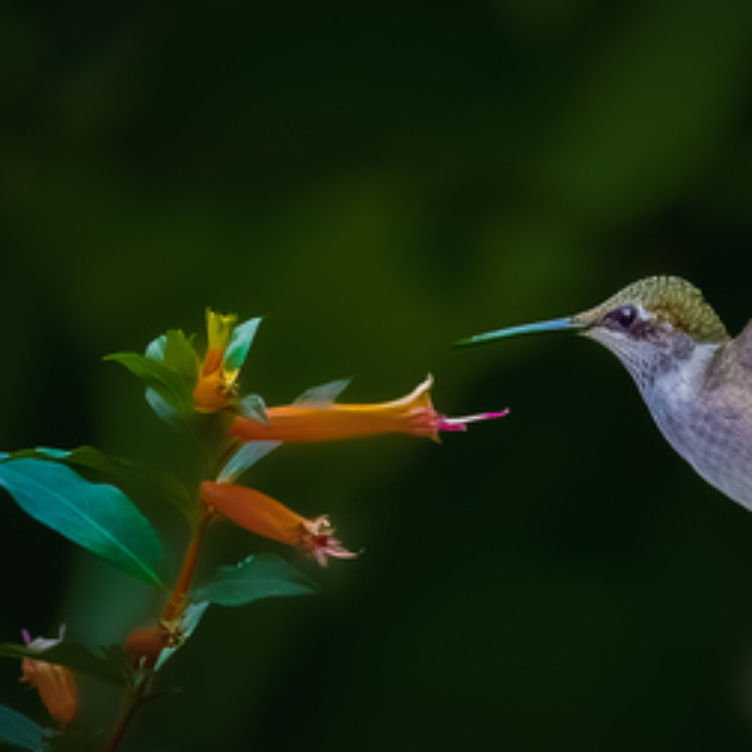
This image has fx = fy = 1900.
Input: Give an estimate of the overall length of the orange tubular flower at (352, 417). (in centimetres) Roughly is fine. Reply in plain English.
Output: End to end, the orange tubular flower at (352, 417) spans about 4 cm.
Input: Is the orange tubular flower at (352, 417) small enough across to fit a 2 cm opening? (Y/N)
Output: Y.
